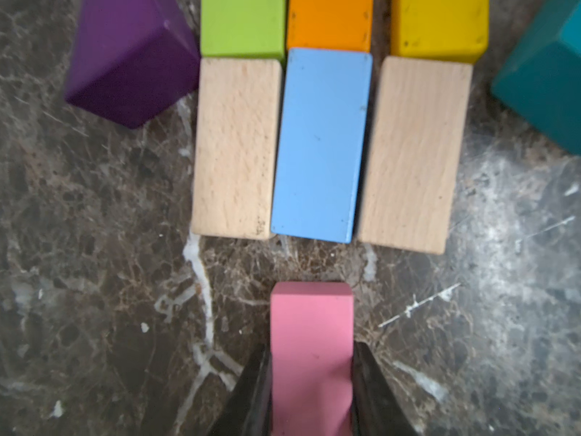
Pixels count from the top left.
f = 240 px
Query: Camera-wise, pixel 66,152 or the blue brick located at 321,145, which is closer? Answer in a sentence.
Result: Between pixel 66,152 and the blue brick located at 321,145, the one more in the foreground is the blue brick located at 321,145.
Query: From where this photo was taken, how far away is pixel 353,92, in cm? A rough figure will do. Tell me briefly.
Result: The distance from the camera to pixel 353,92 is 8 centimeters.
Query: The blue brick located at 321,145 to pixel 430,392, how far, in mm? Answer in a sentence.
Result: The straight-line distance between the blue brick located at 321,145 and pixel 430,392 is 100 millimeters.
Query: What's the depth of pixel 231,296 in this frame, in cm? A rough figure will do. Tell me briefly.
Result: The camera sees pixel 231,296 at a depth of 11 centimeters.
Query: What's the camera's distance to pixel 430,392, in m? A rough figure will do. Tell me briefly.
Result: Pixel 430,392 lies at roughly 0.09 meters from the camera.
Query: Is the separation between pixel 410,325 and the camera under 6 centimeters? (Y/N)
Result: N.
